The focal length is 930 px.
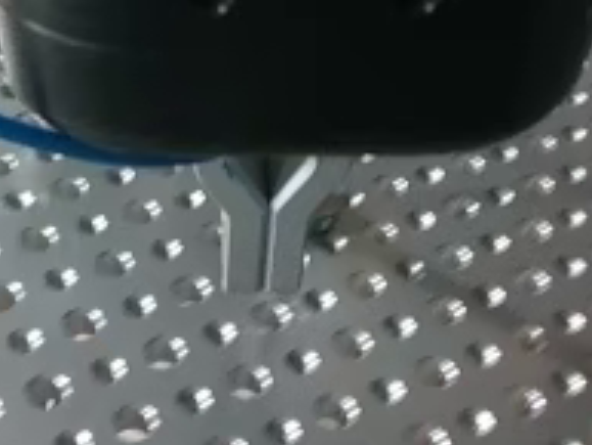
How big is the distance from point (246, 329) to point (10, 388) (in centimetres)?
5.6

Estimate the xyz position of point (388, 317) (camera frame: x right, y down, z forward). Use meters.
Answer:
(0.022, 0.023, 0.231)

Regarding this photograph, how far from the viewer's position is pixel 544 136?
29.8 centimetres

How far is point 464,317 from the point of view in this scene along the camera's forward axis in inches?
9.34

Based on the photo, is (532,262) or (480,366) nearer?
(480,366)

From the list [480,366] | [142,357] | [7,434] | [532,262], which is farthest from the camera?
[532,262]

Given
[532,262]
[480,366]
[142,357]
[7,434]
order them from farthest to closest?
[532,262] > [480,366] > [142,357] > [7,434]

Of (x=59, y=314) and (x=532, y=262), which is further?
(x=532, y=262)

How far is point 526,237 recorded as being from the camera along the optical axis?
263mm

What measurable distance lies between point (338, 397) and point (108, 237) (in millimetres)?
69

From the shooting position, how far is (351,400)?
0.695ft

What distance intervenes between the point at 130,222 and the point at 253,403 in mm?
59

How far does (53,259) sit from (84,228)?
0.51 inches

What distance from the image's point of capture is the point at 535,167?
0.941 ft

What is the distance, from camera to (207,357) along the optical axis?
21.1 cm

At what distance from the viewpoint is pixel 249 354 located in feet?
0.703

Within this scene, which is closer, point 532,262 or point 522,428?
point 522,428

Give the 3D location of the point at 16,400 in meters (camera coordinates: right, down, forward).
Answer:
(-0.059, 0.038, 0.192)

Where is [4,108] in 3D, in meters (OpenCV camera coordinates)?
(-0.081, -0.032, 0.252)

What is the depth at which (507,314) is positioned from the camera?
0.241 m

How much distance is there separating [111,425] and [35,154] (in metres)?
0.085

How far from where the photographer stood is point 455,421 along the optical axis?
0.214 m
